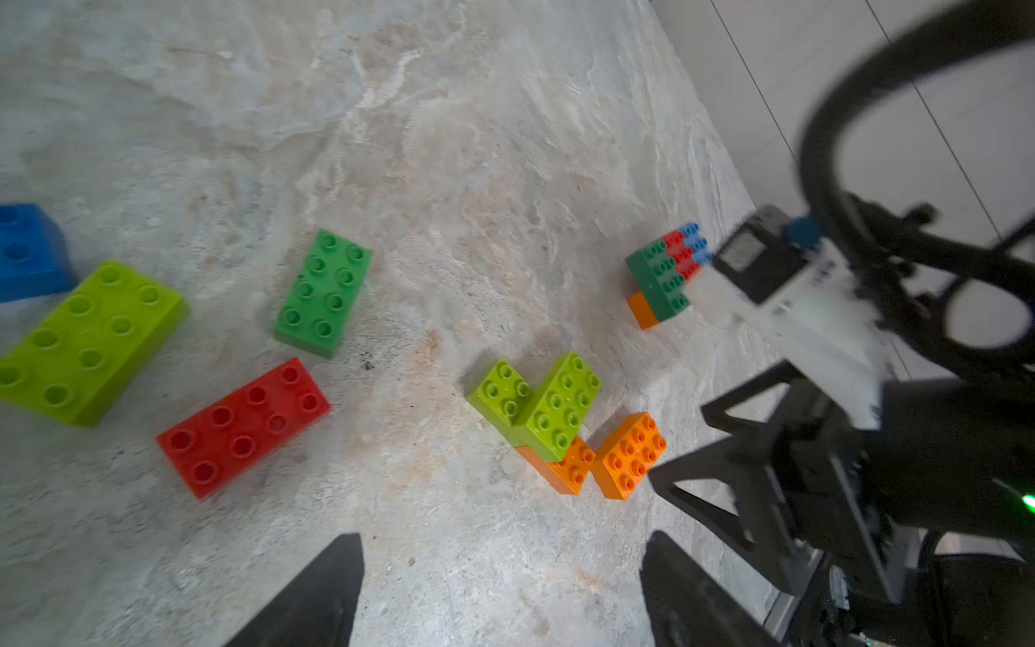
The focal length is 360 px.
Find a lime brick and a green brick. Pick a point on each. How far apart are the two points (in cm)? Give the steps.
Lime brick: at (92, 341), depth ~ 15.1 cm
Green brick: at (324, 292), depth ~ 20.0 cm
Offset across the image ~ 7.7 cm
Depth offset = 20.0 - 15.1 = 4.9 cm
Straight-line distance = sqrt(offset across the image**2 + depth offset**2) = sqrt(7.7**2 + 4.9**2) = 9.1 cm
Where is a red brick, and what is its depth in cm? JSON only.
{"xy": [243, 427], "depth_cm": 16.7}
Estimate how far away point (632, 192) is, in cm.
39.3
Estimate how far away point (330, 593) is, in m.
0.076
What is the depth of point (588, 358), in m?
0.296
